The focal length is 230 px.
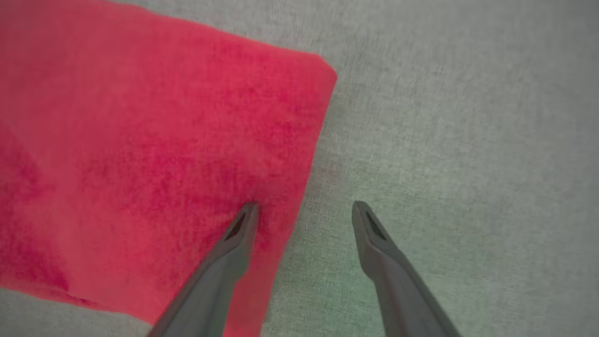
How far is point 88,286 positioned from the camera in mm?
104

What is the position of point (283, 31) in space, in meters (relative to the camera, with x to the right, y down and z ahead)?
(-0.008, -0.074, 0.124)

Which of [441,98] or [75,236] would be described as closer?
[75,236]

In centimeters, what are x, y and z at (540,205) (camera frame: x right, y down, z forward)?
(13.9, 2.1, 12.8)

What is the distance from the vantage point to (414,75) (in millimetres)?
128

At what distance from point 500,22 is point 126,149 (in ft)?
0.732

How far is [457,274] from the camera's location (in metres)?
0.123

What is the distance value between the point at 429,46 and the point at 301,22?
74 millimetres

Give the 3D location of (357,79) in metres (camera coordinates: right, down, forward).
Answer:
(0.032, -0.048, 0.125)

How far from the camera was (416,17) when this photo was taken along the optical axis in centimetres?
13.2

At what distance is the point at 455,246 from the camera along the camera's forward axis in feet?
0.404

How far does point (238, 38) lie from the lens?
0.109 meters

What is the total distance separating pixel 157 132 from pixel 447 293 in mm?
169

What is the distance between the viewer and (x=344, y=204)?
120mm

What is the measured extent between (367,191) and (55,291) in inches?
6.33

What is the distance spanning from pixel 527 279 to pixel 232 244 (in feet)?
0.534

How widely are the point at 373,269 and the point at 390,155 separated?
64 millimetres

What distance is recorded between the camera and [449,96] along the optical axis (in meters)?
0.128

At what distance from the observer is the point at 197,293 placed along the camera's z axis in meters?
0.062

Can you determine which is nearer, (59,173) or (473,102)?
(59,173)
